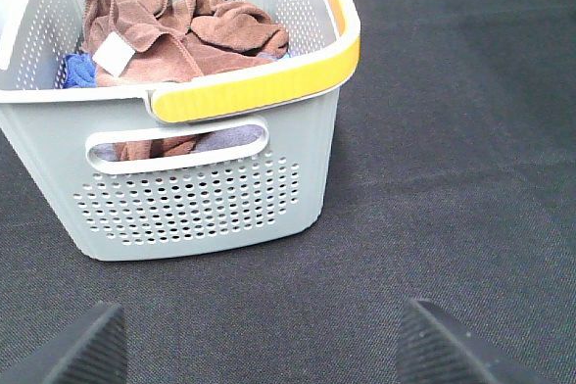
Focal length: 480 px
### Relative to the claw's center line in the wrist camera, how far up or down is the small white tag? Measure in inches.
1.8 inches up.

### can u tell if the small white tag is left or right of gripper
Left.

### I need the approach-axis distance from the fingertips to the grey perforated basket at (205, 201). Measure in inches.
10.1 inches.

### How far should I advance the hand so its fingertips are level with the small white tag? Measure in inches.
14.3 inches.

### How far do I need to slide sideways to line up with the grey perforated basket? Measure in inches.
1.6 inches left.

